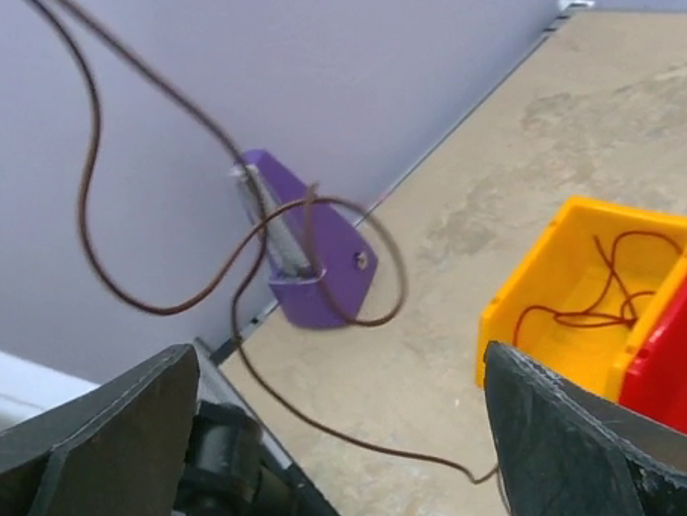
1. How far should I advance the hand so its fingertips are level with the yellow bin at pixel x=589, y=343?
About 20.1 cm
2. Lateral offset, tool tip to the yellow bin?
Right by 21.1 cm
